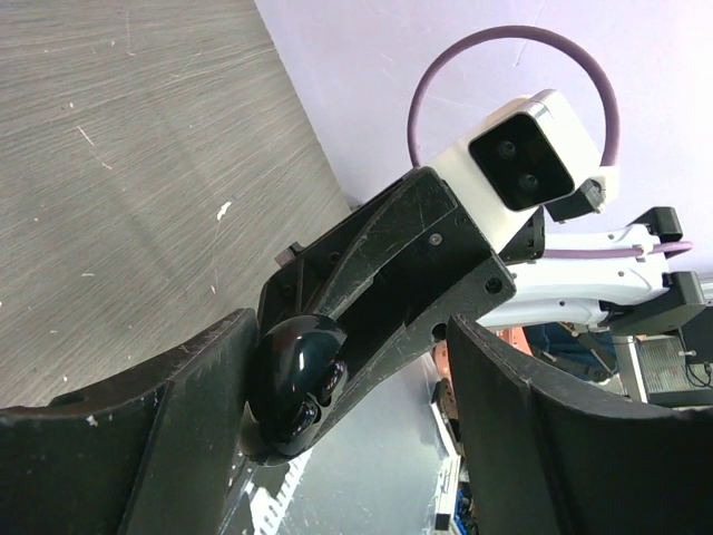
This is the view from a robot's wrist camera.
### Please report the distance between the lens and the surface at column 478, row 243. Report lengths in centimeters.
It's roughly 20.4 centimeters from the lens.

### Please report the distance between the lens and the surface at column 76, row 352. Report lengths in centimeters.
It's roughly 30.5 centimeters from the lens.

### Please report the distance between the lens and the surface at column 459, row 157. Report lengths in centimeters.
It's roughly 20.8 centimeters from the lens.

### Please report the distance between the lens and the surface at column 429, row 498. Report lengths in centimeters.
It's roughly 77.6 centimeters from the lens.

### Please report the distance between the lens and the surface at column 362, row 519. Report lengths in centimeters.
It's roughly 57.4 centimeters from the lens.

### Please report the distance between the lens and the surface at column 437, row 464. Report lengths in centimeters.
It's roughly 84.0 centimeters from the lens.

